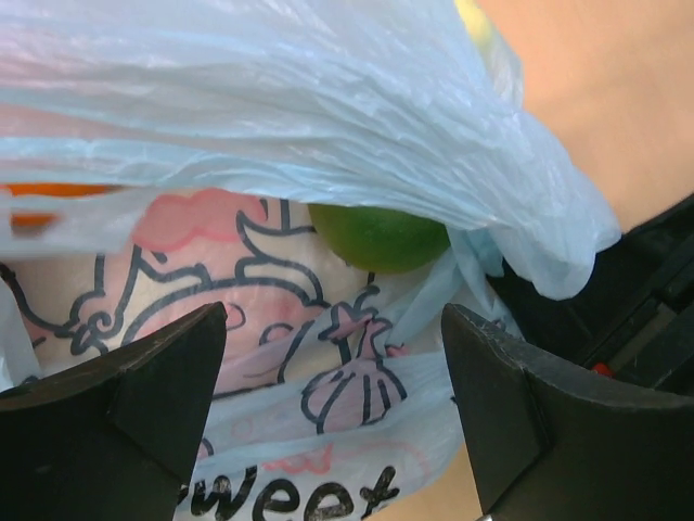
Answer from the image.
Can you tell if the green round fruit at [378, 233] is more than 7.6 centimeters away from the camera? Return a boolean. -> true
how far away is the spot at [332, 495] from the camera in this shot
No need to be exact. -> 20 centimeters
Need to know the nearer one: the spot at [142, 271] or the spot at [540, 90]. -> the spot at [142, 271]
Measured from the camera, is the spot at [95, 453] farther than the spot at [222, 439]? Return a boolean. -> false
